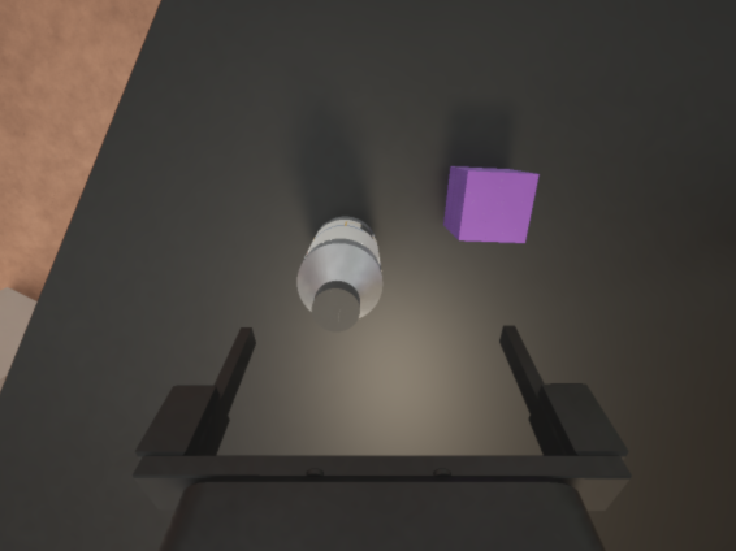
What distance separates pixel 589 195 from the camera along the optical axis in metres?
0.321

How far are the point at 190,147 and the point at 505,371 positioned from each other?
1.313ft

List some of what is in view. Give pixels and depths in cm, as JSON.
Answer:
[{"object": "bottle", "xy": [341, 274], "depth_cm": 22.2}, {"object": "block", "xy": [489, 204], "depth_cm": 26.8}]

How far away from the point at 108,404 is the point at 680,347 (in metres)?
0.662

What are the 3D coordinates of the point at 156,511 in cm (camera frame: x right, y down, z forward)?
(-28.4, 31.6, 46.8)

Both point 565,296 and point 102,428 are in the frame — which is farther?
point 102,428

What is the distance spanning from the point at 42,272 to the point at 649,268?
1.758 meters

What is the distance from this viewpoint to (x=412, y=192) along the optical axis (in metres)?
0.318

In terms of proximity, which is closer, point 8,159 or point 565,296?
point 565,296

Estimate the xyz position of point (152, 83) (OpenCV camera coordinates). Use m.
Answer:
(-0.182, -0.163, 0.281)

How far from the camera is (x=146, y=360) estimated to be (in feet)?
1.251

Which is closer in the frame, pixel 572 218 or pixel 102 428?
pixel 572 218

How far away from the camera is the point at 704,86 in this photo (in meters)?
0.288

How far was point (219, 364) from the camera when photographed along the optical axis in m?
0.385

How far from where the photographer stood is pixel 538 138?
0.302 m

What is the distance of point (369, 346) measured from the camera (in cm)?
37.9

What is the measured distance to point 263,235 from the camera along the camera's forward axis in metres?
0.331

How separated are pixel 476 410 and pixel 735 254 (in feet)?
1.035
